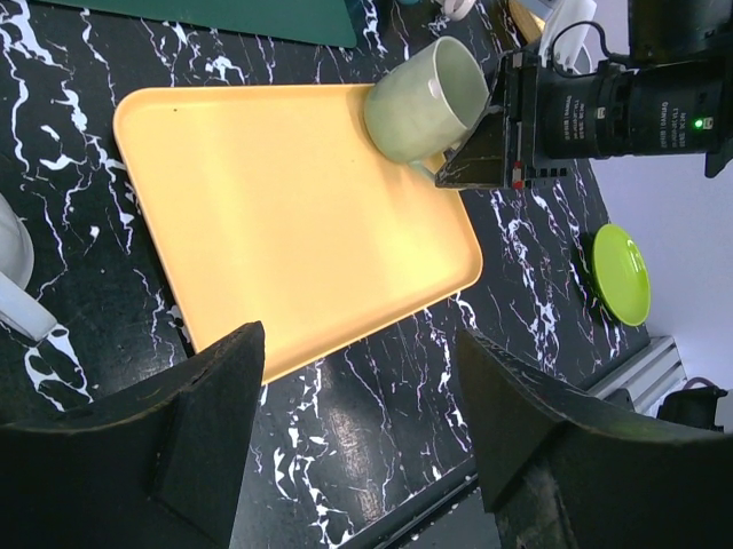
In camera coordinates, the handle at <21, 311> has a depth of 8.2in.
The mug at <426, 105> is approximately 4.6in in width.
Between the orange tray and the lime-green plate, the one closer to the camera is the orange tray.
